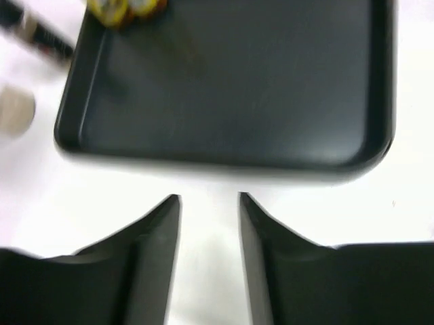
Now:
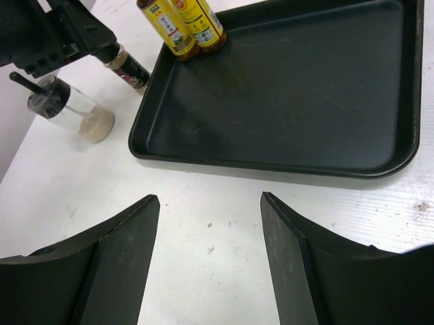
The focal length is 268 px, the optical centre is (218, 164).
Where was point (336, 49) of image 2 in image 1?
[296, 21]
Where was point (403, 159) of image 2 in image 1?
[376, 153]
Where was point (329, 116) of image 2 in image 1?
[294, 100]
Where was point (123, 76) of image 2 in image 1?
[38, 48]
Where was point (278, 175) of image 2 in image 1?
[240, 169]
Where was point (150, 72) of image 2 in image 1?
[73, 44]
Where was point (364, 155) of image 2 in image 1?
[333, 145]
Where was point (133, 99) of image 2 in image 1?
[56, 77]
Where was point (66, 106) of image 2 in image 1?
out of view
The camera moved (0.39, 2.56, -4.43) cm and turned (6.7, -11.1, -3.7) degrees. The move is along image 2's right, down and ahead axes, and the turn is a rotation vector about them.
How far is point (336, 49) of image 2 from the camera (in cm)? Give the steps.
Match in image 1: (296, 21)
Lens distortion: small
Corrected for the turn = (296, 21) rotated by (-6.7, 11.1, 3.7) degrees = (359, 57)
Disparity in x = 359 - 336 = 23 px
Pixels from centre = 359 - 218 = 141 px
Depth = (focal length * move right - pixels from centre * move ahead) / disparity = (268 * 0.39 - 141 * (-4.43)) / 23 = (104.52 - (-624.63)) / 23 = 729.15 / 23 = 31.7 cm
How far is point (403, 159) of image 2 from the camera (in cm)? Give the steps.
Match in image 1: (376, 153)
Lens distortion: small
Corrected for the turn = (376, 153) rotated by (-6.7, 11.1, 3.7) degrees = (457, 199)
Disparity in x = 457 - 403 = 54 px
Pixels from centre = 457 - 218 = 239 px
Depth = (focal length * move right - pixels from centre * move ahead) / disparity = (268 * 0.39 - 239 * (-4.43)) / 54 = (104.52 - (-1058.77)) / 54 = 1163.29 / 54 = 21.5 cm
